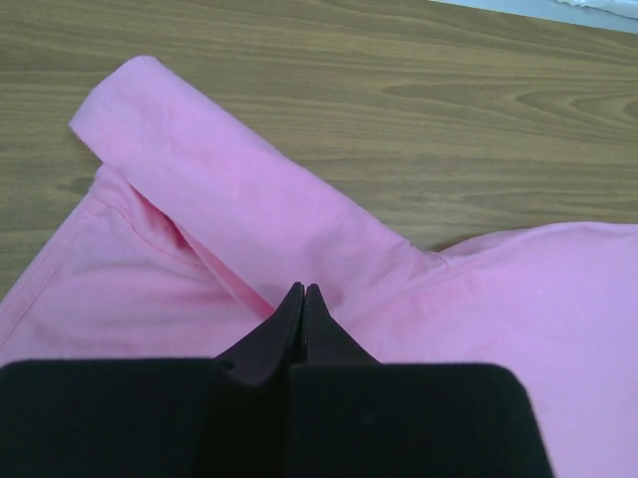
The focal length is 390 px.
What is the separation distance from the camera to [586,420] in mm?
250

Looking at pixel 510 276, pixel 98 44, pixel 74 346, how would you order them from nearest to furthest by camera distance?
pixel 74 346 < pixel 98 44 < pixel 510 276

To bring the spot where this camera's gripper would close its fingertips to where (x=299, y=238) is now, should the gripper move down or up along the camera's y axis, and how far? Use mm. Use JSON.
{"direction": "up", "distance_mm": 22}

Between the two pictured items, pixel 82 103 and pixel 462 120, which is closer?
pixel 82 103

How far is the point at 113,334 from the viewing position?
0.20 m

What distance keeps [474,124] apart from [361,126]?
80 millimetres

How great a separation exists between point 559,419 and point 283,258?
20.4cm

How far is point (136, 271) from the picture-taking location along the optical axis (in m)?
0.21

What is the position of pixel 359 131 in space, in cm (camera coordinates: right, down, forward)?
(2.4, -7.0, 24.4)

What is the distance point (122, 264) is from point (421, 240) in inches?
6.79

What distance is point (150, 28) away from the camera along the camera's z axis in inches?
8.92

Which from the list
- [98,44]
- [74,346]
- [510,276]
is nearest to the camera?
[74,346]

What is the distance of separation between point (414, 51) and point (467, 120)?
0.192 feet

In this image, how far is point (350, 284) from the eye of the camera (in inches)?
8.55

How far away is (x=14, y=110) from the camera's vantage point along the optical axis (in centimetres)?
20.7

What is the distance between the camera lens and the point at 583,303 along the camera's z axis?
26.1cm

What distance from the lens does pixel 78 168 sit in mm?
210

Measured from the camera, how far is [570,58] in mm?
285

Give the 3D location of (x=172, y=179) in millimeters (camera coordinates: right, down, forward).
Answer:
(-78, -34, 205)

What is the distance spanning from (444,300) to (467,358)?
3.8cm

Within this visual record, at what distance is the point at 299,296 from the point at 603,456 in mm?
256

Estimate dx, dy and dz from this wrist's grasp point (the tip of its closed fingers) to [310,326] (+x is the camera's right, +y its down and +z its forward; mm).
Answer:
(4, 2, -49)

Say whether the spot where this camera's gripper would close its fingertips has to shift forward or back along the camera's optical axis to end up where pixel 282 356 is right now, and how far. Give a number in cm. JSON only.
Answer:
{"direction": "back", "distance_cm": 6.8}

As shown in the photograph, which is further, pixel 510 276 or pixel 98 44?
pixel 510 276

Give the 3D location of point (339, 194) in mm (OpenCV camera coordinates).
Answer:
(10, -27, 214)

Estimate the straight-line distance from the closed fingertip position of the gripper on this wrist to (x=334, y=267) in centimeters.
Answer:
6.7

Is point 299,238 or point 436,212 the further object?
point 436,212
